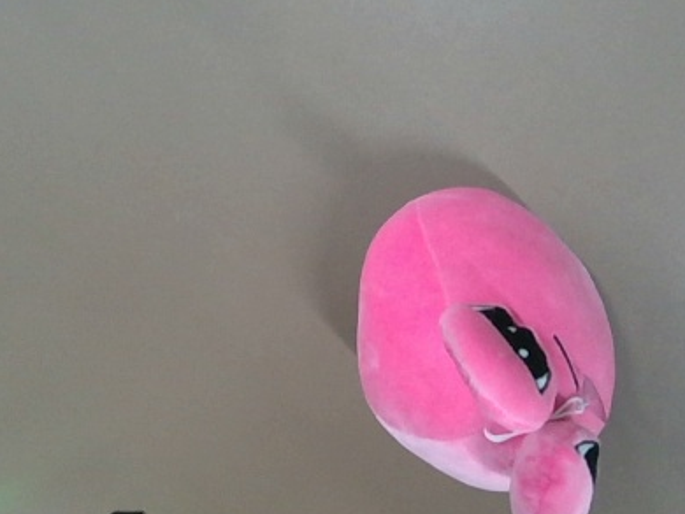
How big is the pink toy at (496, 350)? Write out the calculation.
True size ≈ 15.6 cm
Edges: (368, 254), (600, 429)
Apparent size = √((600 − 368)² + (429 − 254)²) = 291 px
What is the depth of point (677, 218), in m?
0.421
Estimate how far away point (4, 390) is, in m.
0.553
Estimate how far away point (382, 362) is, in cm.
36.5
